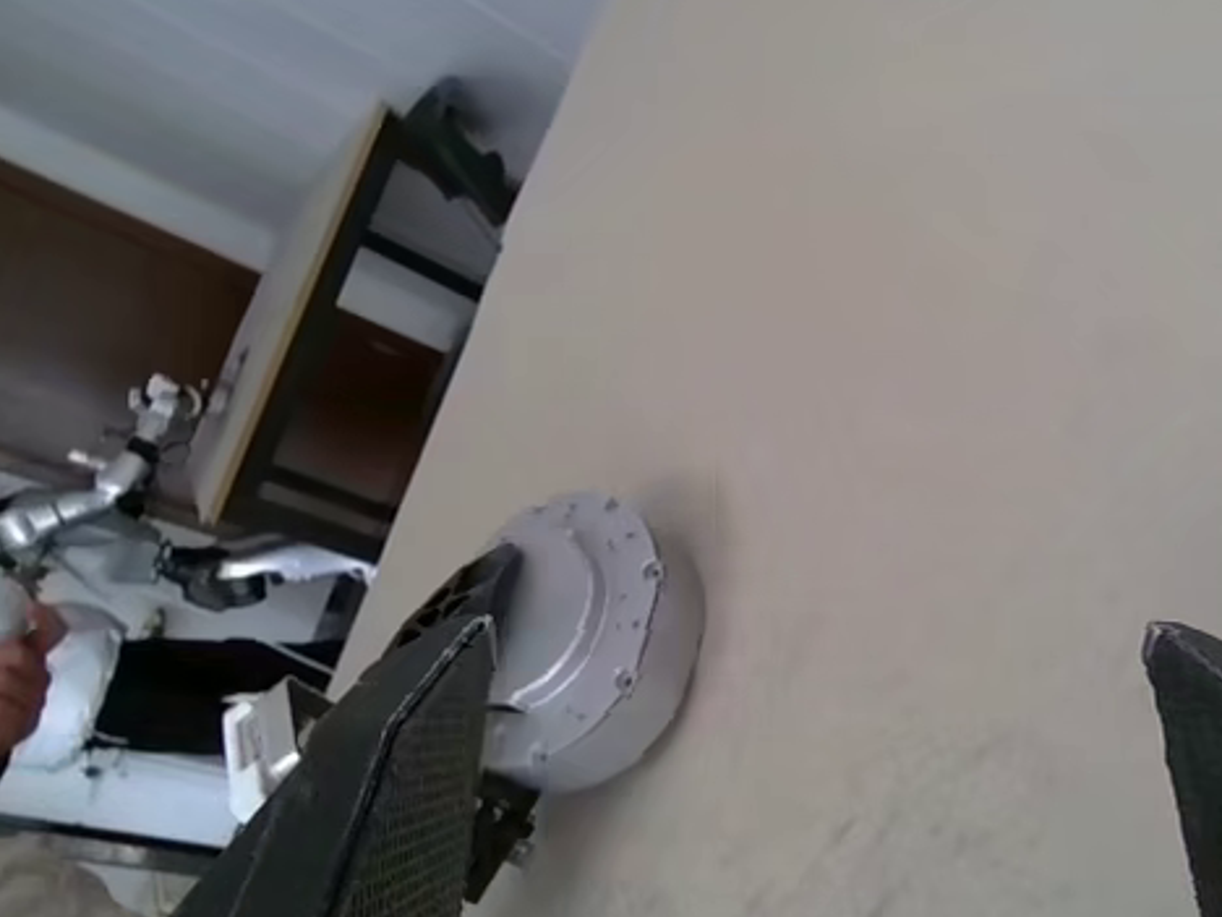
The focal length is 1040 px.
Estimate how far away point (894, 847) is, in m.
0.219
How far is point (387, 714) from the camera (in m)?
0.082
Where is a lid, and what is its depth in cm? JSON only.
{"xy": [565, 620], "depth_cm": 29.5}
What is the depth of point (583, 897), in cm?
30.5
